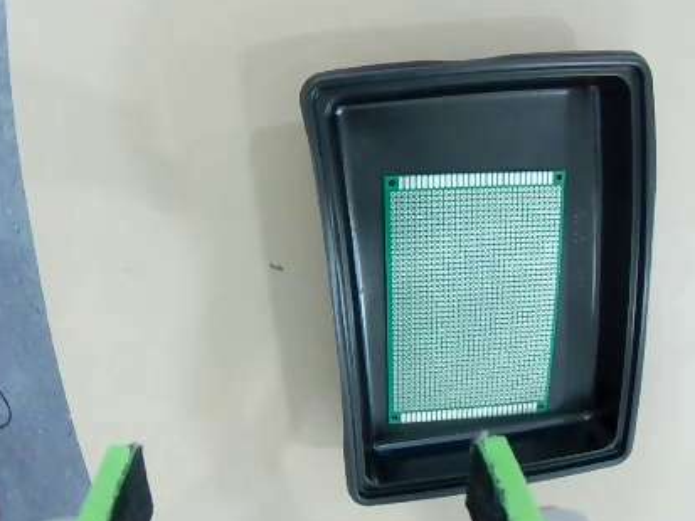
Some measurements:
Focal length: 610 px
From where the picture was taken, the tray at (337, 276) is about 9.0 inches away.
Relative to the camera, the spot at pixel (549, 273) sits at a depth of 10.4 inches.
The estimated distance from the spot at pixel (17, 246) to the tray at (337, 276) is 43.9 inches.
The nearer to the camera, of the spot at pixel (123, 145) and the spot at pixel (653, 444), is the spot at pixel (123, 145).
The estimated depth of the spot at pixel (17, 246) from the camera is 44.1 inches.
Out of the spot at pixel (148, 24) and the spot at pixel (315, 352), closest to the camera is the spot at pixel (148, 24).
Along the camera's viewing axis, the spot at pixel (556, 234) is 10.2 inches out.
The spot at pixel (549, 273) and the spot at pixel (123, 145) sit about 7.7 inches from each other.
